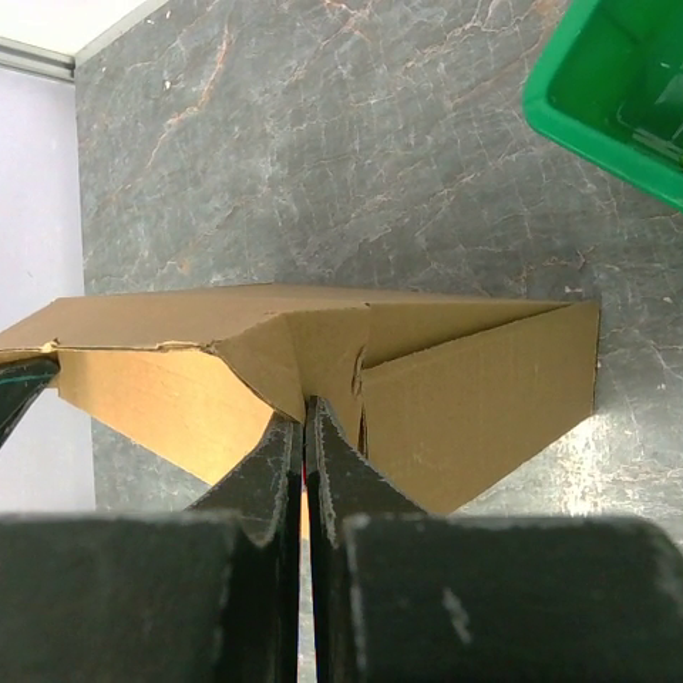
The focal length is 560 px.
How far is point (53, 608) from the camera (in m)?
0.031
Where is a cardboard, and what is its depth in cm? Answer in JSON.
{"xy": [448, 387], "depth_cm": 19.1}
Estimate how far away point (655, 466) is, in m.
0.273
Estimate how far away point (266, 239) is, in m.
0.472
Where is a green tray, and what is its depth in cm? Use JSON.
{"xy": [635, 77], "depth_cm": 26.3}
